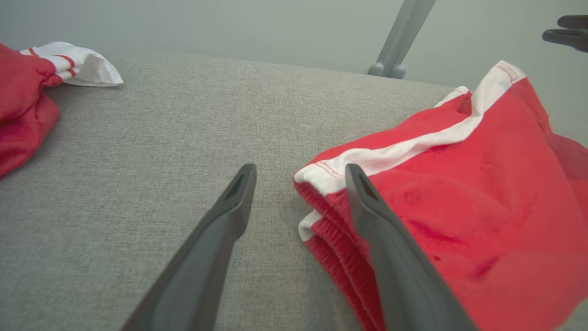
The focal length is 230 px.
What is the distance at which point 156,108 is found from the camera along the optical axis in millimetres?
193

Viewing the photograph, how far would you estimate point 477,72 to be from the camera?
2.112ft

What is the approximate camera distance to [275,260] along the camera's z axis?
13.3 centimetres

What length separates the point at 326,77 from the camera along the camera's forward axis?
28.2cm

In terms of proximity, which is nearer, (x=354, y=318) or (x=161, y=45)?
(x=354, y=318)

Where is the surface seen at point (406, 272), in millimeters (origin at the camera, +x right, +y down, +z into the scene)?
(31, 29, 61)

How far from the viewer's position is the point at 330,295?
126mm

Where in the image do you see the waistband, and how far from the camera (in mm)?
[321, 220], 124 mm

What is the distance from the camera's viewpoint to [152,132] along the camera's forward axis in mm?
175

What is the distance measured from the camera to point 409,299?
0.057m

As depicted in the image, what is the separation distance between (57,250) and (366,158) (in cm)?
18.2

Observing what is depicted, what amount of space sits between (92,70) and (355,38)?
1.778 feet

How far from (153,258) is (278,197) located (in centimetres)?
8.0

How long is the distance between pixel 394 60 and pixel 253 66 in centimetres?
50.7

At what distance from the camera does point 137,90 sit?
0.673ft

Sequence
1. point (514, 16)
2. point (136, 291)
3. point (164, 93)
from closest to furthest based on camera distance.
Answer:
point (136, 291)
point (164, 93)
point (514, 16)

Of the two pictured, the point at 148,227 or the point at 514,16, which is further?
the point at 514,16

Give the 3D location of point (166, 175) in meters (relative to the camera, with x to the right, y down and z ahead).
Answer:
(-0.088, 0.007, 0.155)
